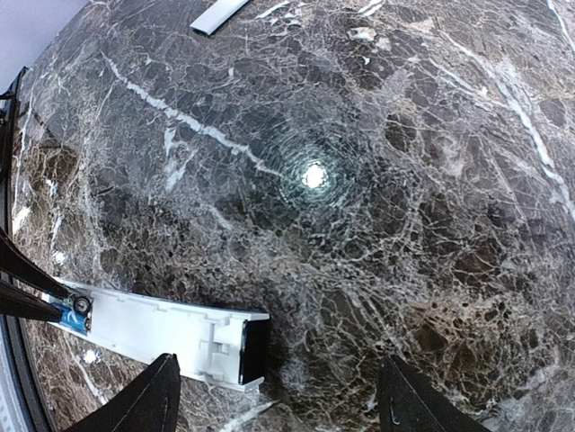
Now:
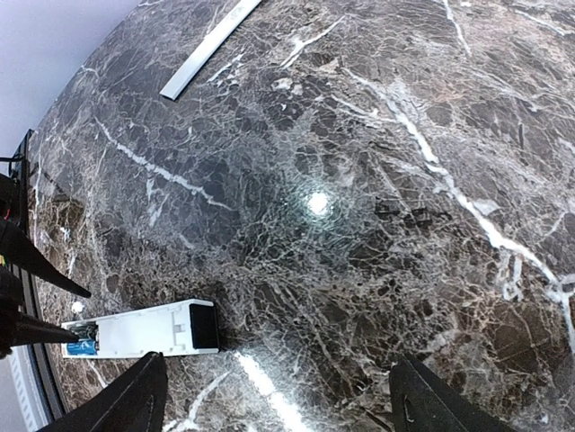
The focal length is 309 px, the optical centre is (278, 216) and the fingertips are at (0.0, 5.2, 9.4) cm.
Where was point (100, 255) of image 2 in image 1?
[94, 221]
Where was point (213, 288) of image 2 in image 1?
[259, 288]
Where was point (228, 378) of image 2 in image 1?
[273, 409]
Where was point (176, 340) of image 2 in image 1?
[211, 363]
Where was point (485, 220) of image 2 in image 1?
out of view
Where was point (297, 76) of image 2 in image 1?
[382, 28]
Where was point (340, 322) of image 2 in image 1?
[435, 351]
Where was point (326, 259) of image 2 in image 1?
[426, 268]
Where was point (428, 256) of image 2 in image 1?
[540, 277]
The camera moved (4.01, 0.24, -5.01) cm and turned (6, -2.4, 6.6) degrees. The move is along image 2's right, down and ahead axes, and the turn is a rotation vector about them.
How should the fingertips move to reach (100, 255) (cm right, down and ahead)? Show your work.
Same point in image 1: (94, 221)
Lens distortion: too large to triangulate
Depth ~ 23.4 cm
Right of the camera ~ -15.3 cm
Down from the camera ~ 3.4 cm
From the fingertips = (right, down, depth) - fingertips = (-15.3, 3.4, 23.4) - (0.0, 5.2, 9.4) = (-15.3, -1.8, 14.0) cm
Between the fingers? no
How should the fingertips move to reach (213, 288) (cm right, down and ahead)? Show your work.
Same point in image 1: (259, 288)
Lens distortion: small
With the camera's turn undone = (259, 288) rotated by (-6, 2.4, -6.6) degrees = (282, 324)
Parallax in x = 282 - 213 = 69 px
Pixels from centre = 282 - 278 = 4 px
Depth = (focal length * move right - pixels from centre * move ahead) / parallax = (309 * 4.01 - 4 * (-5.01)) / 69 = (1239.09 - (-20.04)) / 69 = 1259.13 / 69 = 18.2 cm
Right of the camera ~ -4.0 cm
Down from the camera ~ 4.4 cm
From the fingertips = (right, down, depth) - fingertips = (-4.0, 4.4, 18.2) - (0.0, 5.2, 9.4) = (-4.0, -0.8, 8.8) cm
Between the fingers? no
